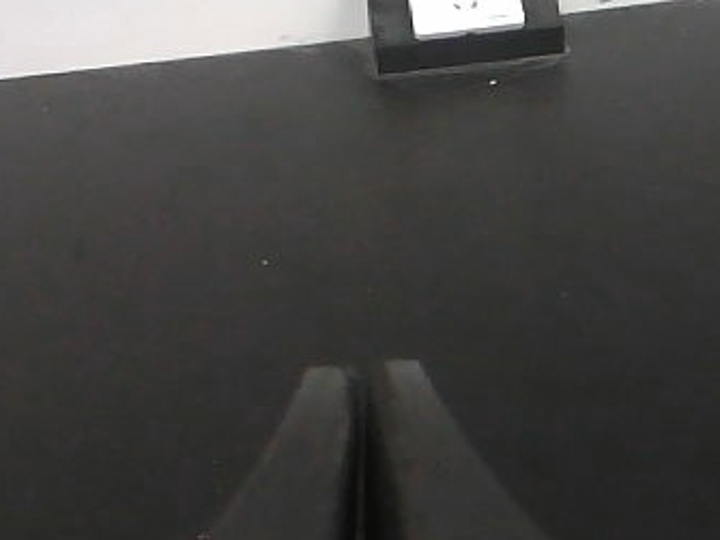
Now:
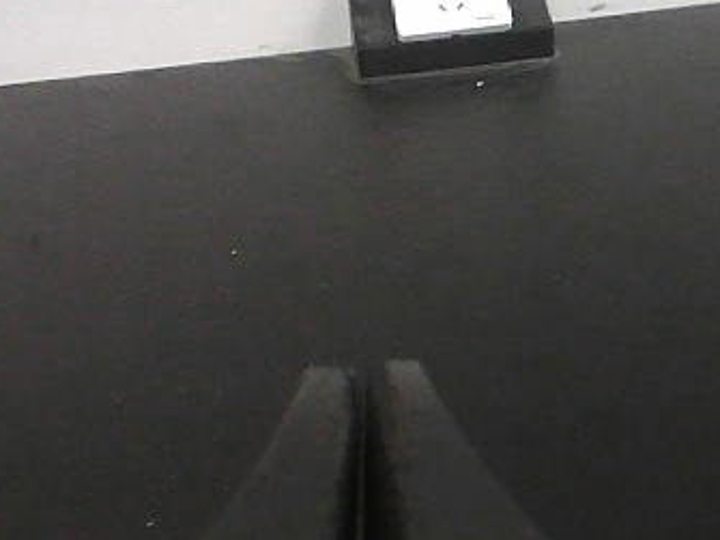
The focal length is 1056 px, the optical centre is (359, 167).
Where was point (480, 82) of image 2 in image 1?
[493, 81]
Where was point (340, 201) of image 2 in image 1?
[360, 208]
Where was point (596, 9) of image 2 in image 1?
[605, 1]
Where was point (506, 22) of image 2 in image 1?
[518, 21]
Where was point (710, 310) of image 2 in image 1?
[701, 331]
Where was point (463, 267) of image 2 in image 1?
[474, 281]
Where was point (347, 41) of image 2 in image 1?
[364, 34]
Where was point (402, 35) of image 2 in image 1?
[419, 34]
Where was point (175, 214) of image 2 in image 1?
[205, 219]
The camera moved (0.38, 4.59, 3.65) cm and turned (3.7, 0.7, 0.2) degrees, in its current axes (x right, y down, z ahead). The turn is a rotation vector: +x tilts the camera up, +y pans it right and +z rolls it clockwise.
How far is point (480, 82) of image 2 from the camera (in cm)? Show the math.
Same point in image 1: (493, 81)
Lens distortion: small
With the camera's turn undone = (493, 81) rotated by (-3.7, -0.7, -0.2) degrees = (479, 149)
Shift in y = 149 − 82 = 67 px
Pixels from centre = 149 − 167 = -18 px
Depth = (focal length × move down − pixels from centre × move ahead) ÷ shift = (1056 × 4.59 − (-18) × 3.65) ÷ 67 = (4847.04 − (-65.7)) ÷ 67 = 4912.74 ÷ 67 = 73.3 cm
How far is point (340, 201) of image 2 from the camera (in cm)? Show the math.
Same point in image 1: (360, 208)
Lens distortion: small
With the camera's turn undone = (360, 208) rotated by (-3.7, -0.7, -0.2) degrees = (347, 277)
Shift in y = 277 − 201 = 76 px
Pixels from centre = 277 − 167 = 110 px
Depth = (focal length × move down − pixels from centre × move ahead) ÷ shift = (1056 × 4.59 − 110 × 3.65) ÷ 76 = (4847.04 − 401.5) ÷ 76 = 4445.54 ÷ 76 = 58.5 cm
